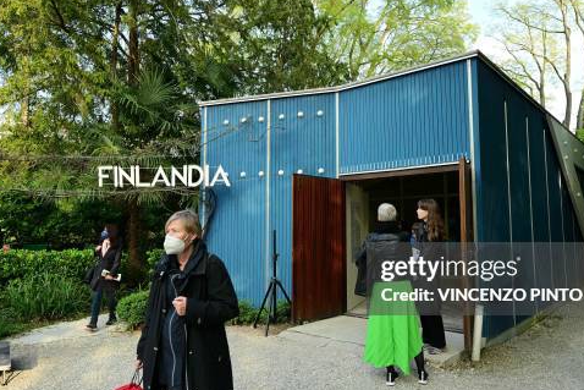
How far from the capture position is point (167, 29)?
1063 centimetres

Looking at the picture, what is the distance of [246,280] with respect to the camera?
7551mm

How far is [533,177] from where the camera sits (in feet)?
25.1

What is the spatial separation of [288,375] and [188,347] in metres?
2.56

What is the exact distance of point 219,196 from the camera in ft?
26.3

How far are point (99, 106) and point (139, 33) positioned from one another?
80.1 inches

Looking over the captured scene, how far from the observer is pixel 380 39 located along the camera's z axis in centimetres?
1966

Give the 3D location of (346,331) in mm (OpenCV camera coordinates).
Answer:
(772, 1939, 6255)

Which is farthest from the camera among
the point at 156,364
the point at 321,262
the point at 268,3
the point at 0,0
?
the point at 268,3

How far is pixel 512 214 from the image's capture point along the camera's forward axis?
21.6 feet

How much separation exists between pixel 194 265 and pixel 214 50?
1001 centimetres

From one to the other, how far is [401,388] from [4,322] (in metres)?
5.79

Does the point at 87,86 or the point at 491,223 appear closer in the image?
the point at 491,223

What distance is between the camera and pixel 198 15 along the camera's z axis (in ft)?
36.6

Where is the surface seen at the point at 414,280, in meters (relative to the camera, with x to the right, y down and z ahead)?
(1.27, 0.88, 4.54)

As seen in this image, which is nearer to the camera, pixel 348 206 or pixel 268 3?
pixel 348 206

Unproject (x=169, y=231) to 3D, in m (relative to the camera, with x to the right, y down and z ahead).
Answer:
(-0.69, 0.21, 2.52)

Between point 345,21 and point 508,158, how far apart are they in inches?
547

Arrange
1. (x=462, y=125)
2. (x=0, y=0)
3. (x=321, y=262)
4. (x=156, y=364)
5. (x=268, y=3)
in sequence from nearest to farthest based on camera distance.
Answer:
(x=156, y=364) → (x=462, y=125) → (x=321, y=262) → (x=0, y=0) → (x=268, y=3)

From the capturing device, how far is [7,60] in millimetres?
9228

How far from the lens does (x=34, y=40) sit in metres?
8.79

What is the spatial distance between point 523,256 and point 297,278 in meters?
3.53
